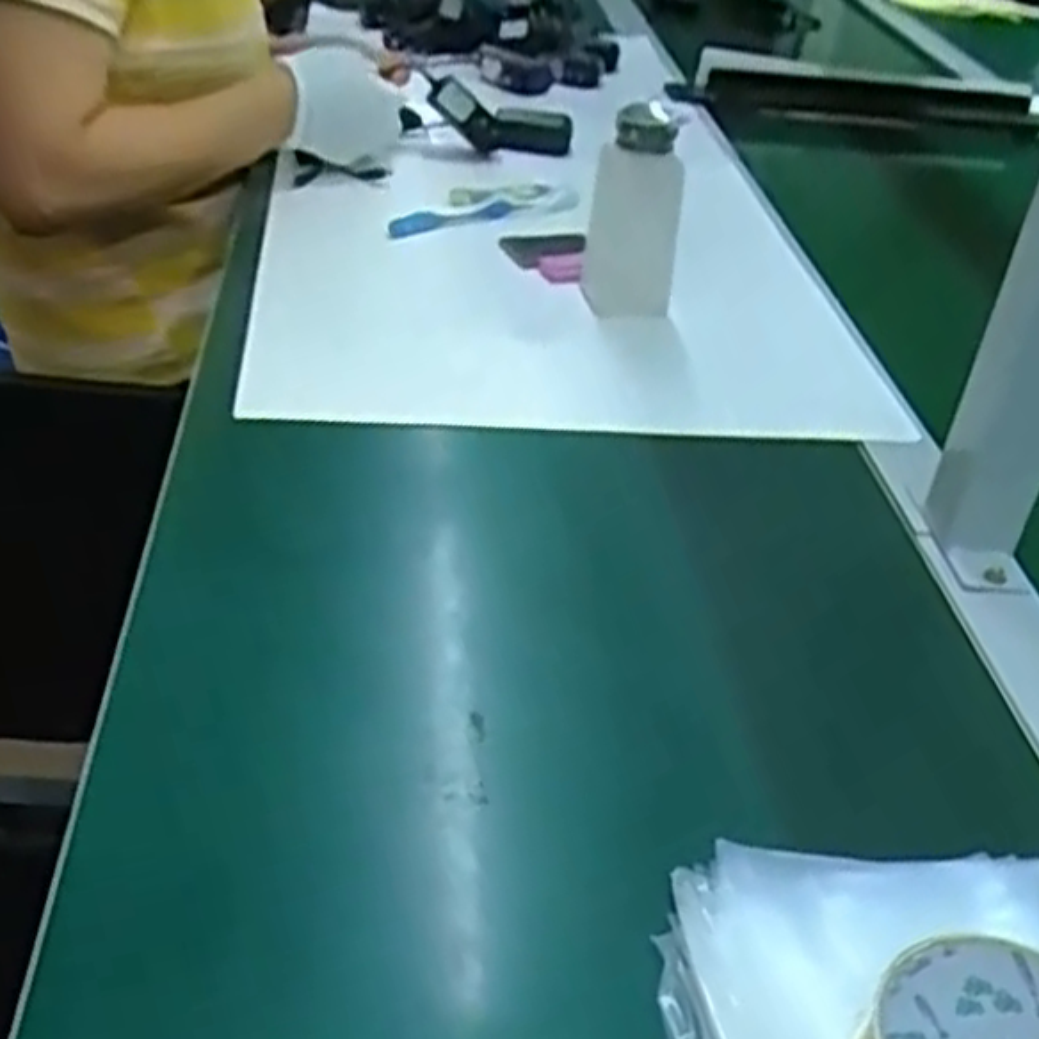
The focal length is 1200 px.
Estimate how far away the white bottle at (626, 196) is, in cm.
81.9
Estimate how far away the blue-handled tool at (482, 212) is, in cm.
95.2
